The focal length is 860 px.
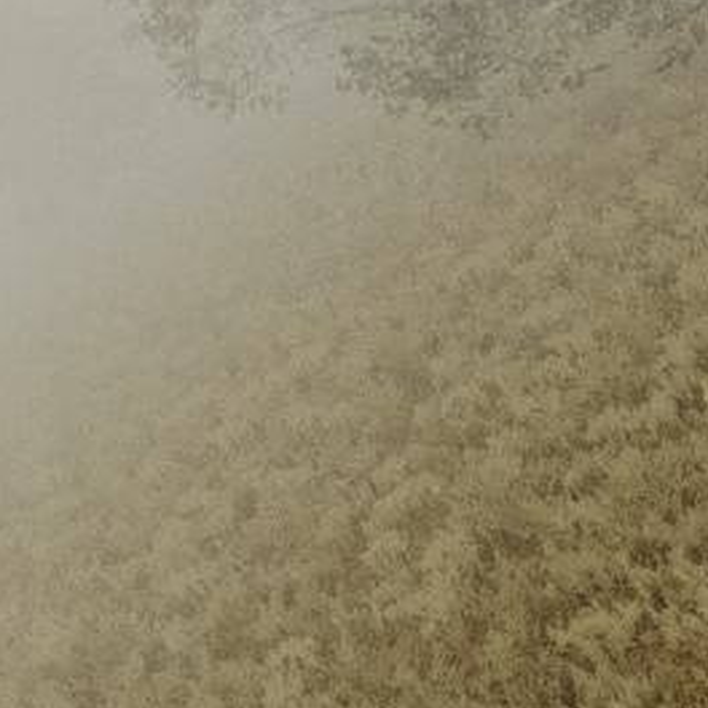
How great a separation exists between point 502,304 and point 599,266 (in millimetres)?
1223

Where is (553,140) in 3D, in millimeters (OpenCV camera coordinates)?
(3274, -3688, 15169)

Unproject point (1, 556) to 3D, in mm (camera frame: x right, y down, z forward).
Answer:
(-5371, 3037, 13112)

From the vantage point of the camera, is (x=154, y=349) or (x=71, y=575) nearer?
(x=71, y=575)

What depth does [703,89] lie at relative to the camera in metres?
14.3

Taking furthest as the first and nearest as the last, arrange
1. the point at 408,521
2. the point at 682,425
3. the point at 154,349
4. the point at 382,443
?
the point at 154,349
the point at 382,443
the point at 408,521
the point at 682,425

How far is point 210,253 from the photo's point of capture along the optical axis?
22.0m

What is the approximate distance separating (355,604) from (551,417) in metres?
2.58

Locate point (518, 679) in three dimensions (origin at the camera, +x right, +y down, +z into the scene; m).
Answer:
(0.99, 2.08, 6.80)

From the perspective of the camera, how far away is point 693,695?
642 cm

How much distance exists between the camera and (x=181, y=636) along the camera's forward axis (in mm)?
8745

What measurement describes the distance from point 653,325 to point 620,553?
329 centimetres

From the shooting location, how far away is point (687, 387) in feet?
28.6

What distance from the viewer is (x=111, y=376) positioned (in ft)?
57.4

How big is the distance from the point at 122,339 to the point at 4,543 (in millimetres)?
7066

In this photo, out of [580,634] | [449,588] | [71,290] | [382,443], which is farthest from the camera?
[71,290]

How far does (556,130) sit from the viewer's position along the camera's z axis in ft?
50.9

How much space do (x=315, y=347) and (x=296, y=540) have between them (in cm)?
352

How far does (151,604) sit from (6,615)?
265 cm

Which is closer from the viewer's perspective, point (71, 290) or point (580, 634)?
point (580, 634)

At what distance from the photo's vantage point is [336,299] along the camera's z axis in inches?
556

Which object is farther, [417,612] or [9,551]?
[9,551]
